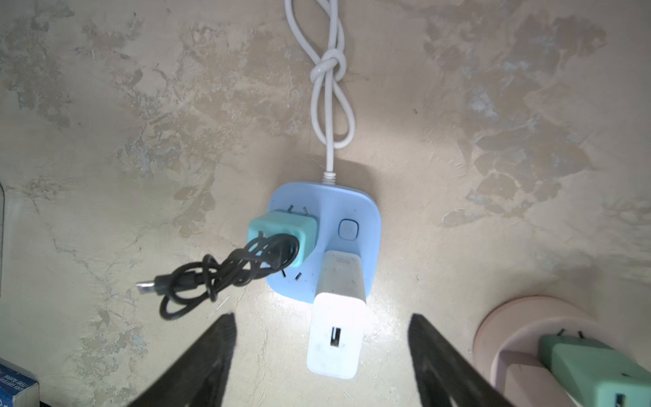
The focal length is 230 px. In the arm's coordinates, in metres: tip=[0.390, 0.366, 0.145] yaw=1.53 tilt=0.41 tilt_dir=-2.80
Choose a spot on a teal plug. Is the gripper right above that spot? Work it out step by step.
Teal plug: at (265, 225)
Where the gripper would land: (335, 283)
Offset right in the picture ≈ -0.047 m
Offset up in the picture ≈ 0.031 m
Picture right, in the arm's axes = (cos(yaw), sin(yaw)) = (cos(1.53), sin(1.53)) = (0.041, 0.999)
Picture up, in the arm's axes = (-sin(yaw), cos(yaw)) = (-0.999, 0.041)
Move = offset right × picture right + offset up × picture up = -0.047 × (0.041, 0.999) + 0.031 × (-0.999, 0.041) = (-0.033, -0.046) m
New position = tip + move = (0.390, 0.366) + (-0.033, -0.046) = (0.357, 0.320) m
Distance to move = √((-0.033)² + (-0.046)²) = 0.057 m
Lined up (within 0.02 m)? 0.057 ≥ 0.02, so no
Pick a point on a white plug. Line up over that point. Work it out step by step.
White plug: at (340, 300)
Where the gripper would land: (335, 283)
Offset right in the picture ≈ 0.003 m
Offset up in the picture ≈ -0.006 m
Picture right, in the arm's axes = (cos(yaw), sin(yaw)) = (cos(1.53), sin(1.53)) = (0.041, 0.999)
Picture up, in the arm's axes = (-sin(yaw), cos(yaw)) = (-0.999, 0.041)
Move = offset right × picture right + offset up × picture up = 0.003 × (0.041, 0.999) + (-0.006) × (-0.999, 0.041) = (0.006, 0.003) m
New position = tip + move = (0.390, 0.366) + (0.006, 0.003) = (0.396, 0.369) m
Distance to move = √(0.006² + 0.003²) = 0.007 m
Already lined up (within 0.02 m)? 0.007 < 0.02, so yes
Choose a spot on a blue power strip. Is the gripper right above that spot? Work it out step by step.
Blue power strip: at (344, 211)
Where the gripper would land: (335, 283)
Offset right in the picture ≈ 0.002 m
Offset up in the picture ≈ 0.036 m
Picture right, in the arm's axes = (cos(yaw), sin(yaw)) = (cos(1.53), sin(1.53)) = (0.041, 0.999)
Picture up, in the arm's axes = (-sin(yaw), cos(yaw)) = (-0.999, 0.041)
Move = offset right × picture right + offset up × picture up = 0.002 × (0.041, 0.999) + 0.036 × (-0.999, 0.041) = (-0.036, 0.003) m
New position = tip + move = (0.390, 0.366) + (-0.036, 0.003) = (0.354, 0.369) m
Distance to move = √((-0.036)² + 0.003²) = 0.036 m
Lined up (within 0.02 m)? 0.036 ≥ 0.02, so no
